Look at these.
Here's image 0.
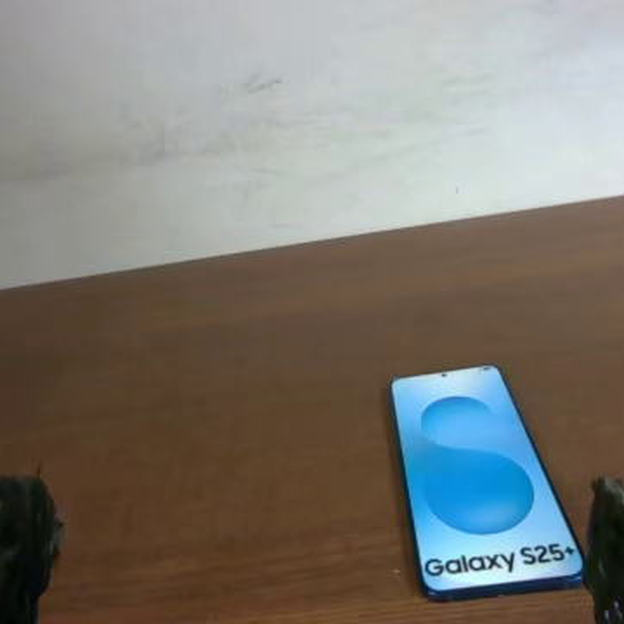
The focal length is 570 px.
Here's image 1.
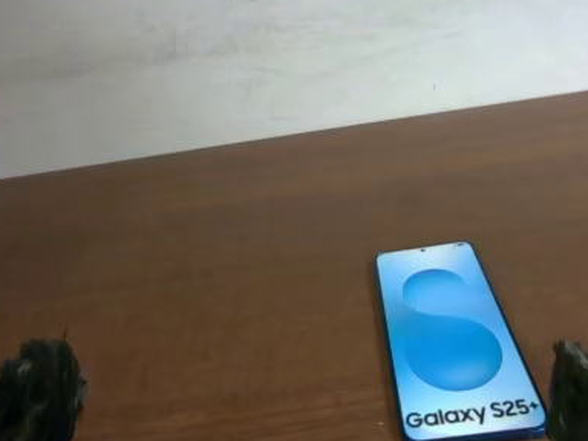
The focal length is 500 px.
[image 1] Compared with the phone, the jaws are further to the left in the image.
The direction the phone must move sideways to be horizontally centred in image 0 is left.
